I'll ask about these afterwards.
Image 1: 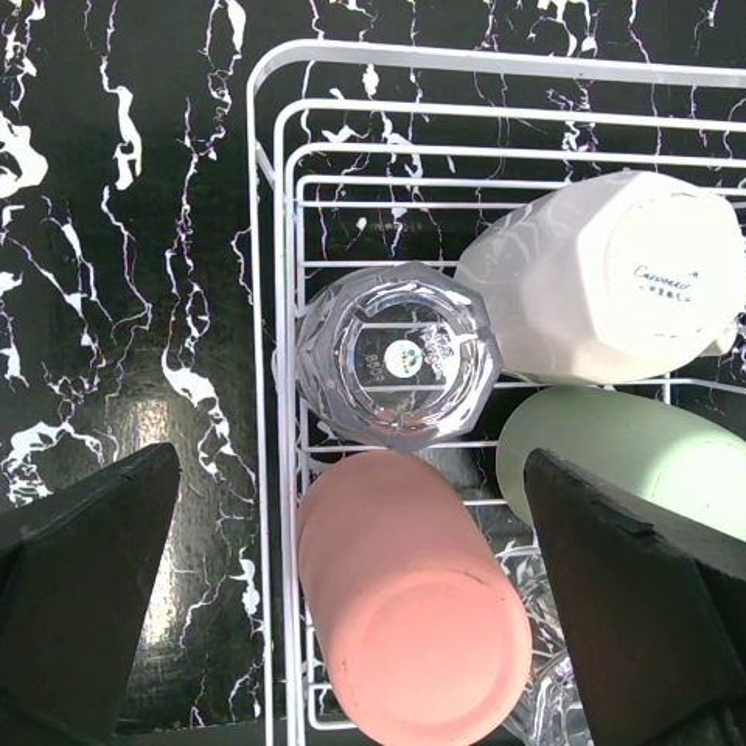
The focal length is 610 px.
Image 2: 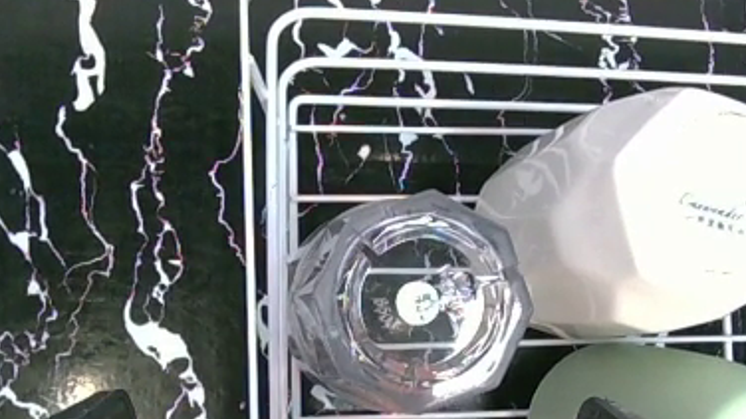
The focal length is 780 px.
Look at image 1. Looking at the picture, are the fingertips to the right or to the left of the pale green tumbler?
left
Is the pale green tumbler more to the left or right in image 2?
right
